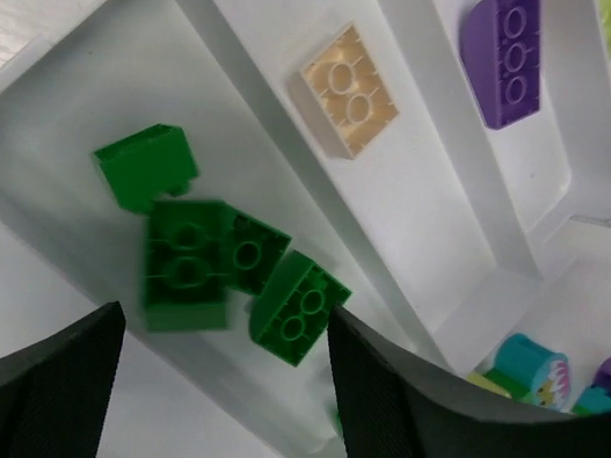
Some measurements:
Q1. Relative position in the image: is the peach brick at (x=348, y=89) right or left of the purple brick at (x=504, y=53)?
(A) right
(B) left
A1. B

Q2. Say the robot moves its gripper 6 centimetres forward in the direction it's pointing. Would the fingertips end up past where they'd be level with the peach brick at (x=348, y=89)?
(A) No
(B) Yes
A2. A

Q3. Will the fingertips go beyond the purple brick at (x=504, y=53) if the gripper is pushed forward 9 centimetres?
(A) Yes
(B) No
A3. B

